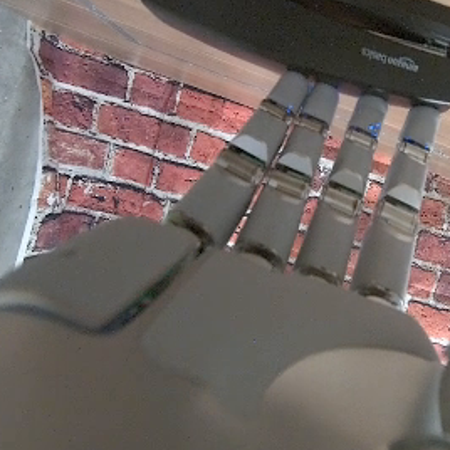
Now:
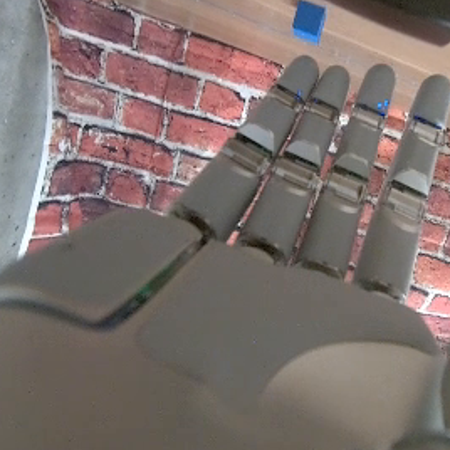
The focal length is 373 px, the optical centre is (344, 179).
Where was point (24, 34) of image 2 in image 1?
[17, 90]
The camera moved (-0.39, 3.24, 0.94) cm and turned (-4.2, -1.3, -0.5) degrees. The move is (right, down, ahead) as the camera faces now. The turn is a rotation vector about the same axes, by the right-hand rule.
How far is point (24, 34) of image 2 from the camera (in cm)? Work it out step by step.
Same point in image 1: (17, 90)
Lens distortion: small, but non-square pixels can throw off triangulation
Depth ≈ 60.3 cm
